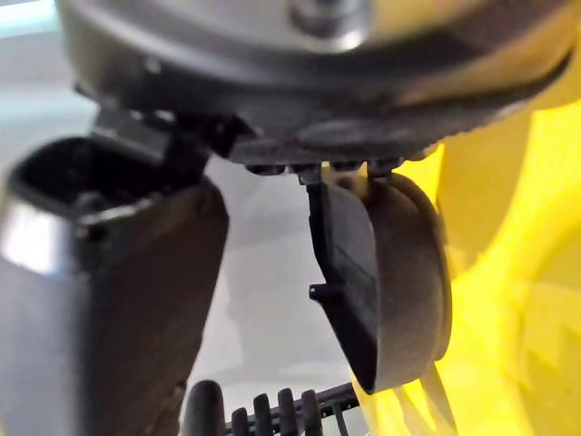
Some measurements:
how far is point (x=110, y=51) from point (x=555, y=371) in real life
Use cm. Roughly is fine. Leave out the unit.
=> 16
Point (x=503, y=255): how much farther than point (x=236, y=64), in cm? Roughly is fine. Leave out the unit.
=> 7
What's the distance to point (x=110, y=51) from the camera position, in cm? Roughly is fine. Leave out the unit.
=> 5
